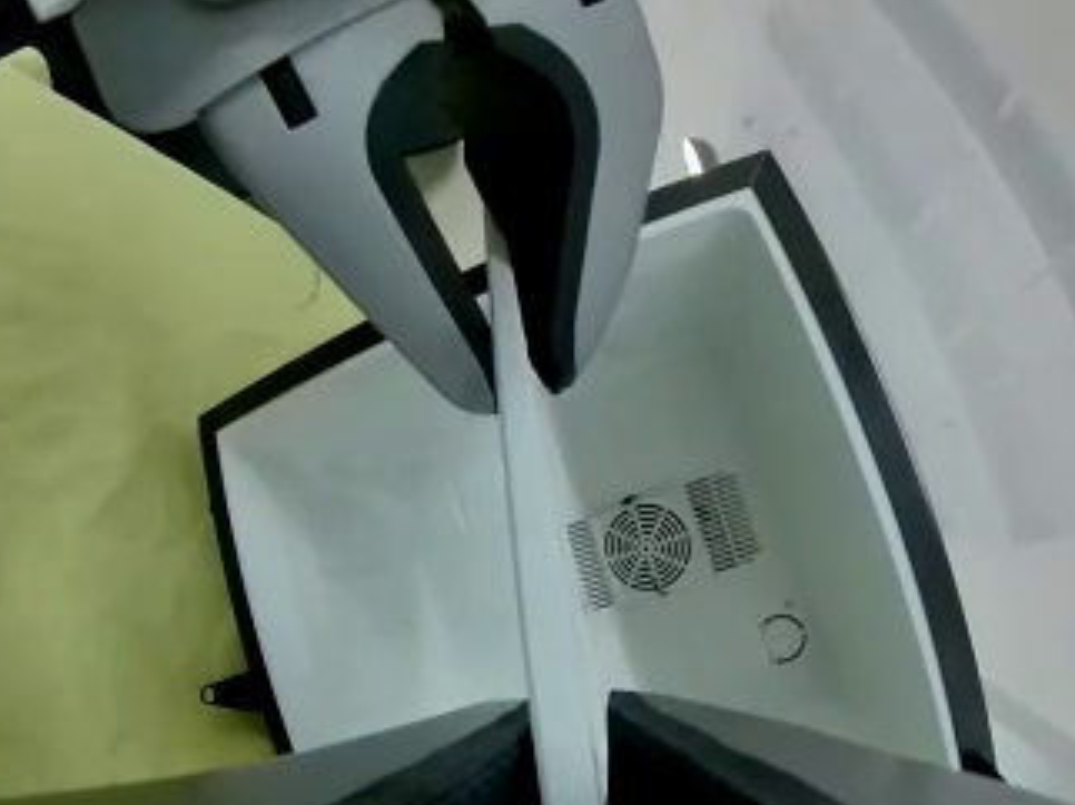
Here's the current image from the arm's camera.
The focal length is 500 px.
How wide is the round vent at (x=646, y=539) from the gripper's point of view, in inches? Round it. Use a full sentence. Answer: The estimated width of the round vent at (x=646, y=539) is 3 in.
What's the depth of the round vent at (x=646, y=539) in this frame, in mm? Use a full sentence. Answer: The range from the camera to the round vent at (x=646, y=539) is 467 mm.
